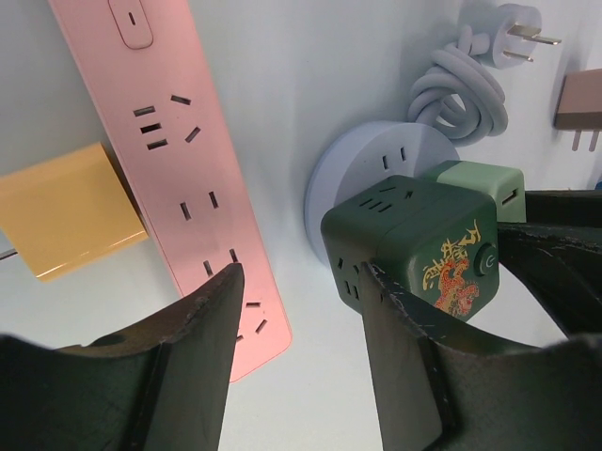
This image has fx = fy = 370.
If the pink power strip and the plug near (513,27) exchange spots in this image, where does the pink power strip sit relative to the plug, right or left?
Right.

If the camera moved only as far as the plug is away, would it still fall short of the pink power strip?
No.

With x increasing rightward, is the step dx from the image centre to the plug positive?
Yes.

To reach the pink power strip from the image centre, should the gripper move away from or towards the image's left edge?
Towards.

